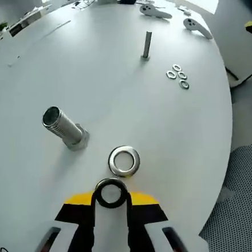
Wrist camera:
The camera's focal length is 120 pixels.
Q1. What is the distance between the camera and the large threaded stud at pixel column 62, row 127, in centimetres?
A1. About 9.8cm from the camera.

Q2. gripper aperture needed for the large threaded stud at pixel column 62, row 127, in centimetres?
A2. Just about 1.8cm.

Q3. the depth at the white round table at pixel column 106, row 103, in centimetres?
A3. Estimated at 16.0cm.

